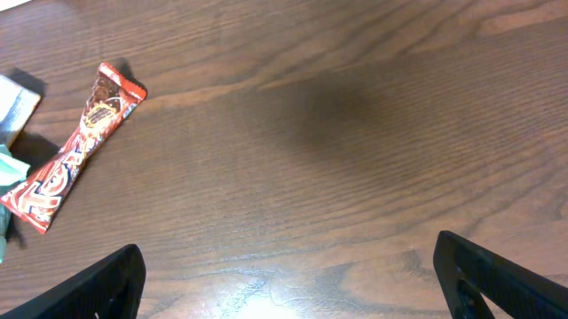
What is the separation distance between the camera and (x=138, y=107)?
0.306 meters

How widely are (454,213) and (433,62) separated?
0.480ft

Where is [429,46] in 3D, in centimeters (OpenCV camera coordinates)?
(14.7, -11.1, 28.5)

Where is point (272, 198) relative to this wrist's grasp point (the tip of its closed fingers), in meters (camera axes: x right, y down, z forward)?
(-0.009, 0.004, 0.177)

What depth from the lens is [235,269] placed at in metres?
0.263

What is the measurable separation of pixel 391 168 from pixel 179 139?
210mm

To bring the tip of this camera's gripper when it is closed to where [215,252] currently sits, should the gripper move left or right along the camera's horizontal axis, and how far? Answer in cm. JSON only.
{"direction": "left", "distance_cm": 6.1}

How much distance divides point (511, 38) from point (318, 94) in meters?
0.195

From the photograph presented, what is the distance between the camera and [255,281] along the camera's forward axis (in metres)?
0.259

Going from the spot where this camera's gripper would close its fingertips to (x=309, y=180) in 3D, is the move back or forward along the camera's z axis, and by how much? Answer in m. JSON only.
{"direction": "forward", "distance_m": 0.177}

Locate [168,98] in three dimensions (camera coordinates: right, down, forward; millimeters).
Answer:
(-120, -63, 304)

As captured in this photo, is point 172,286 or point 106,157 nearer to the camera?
point 172,286

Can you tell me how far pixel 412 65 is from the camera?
283 mm

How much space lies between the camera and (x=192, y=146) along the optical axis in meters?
0.291

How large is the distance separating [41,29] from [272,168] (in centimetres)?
32.8

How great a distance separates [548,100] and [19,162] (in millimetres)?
497

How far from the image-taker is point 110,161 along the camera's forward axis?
0.297m

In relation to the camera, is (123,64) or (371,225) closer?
(371,225)

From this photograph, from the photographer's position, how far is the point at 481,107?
268 mm

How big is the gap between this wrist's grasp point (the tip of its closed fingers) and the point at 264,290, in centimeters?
18.3

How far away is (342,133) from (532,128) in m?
0.171

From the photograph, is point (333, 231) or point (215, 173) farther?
point (215, 173)

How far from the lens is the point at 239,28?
0.311m

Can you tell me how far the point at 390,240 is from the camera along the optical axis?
254 mm

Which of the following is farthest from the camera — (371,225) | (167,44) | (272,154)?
(167,44)

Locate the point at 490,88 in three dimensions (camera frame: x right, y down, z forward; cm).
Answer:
(19.8, -6.7, 27.0)

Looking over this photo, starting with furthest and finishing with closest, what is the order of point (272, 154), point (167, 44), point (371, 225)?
point (167, 44) > point (272, 154) > point (371, 225)
